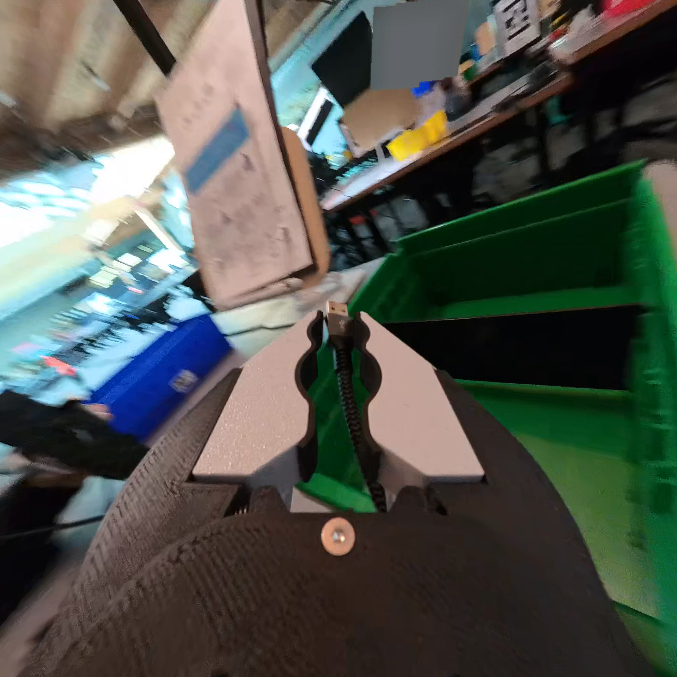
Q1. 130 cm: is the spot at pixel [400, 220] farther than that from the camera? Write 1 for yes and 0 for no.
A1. 1

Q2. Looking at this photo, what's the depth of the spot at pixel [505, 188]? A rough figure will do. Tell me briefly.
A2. 228 cm from the camera.

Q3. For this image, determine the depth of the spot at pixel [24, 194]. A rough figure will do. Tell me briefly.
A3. Depth: 444 cm.

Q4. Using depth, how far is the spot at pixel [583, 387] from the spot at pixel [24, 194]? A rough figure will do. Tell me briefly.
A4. Somewhere around 701 cm.

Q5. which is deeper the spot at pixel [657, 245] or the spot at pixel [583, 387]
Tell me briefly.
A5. Looks like the spot at pixel [583, 387].

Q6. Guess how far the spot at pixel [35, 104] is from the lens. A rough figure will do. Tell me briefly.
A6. The camera is 373 cm from the spot at pixel [35, 104].

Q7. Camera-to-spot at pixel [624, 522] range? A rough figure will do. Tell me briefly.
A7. It's 15 cm away.

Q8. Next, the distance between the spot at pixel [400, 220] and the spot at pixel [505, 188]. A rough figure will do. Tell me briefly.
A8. Roughly 102 cm.

